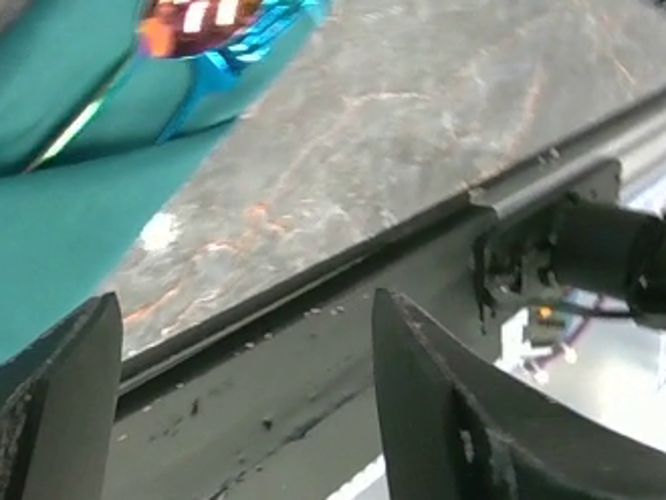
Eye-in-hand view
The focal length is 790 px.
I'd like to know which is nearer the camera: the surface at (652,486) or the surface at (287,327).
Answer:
surface at (652,486)
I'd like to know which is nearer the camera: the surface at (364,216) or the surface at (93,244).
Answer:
surface at (93,244)
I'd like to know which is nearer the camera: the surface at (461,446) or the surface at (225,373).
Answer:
surface at (461,446)
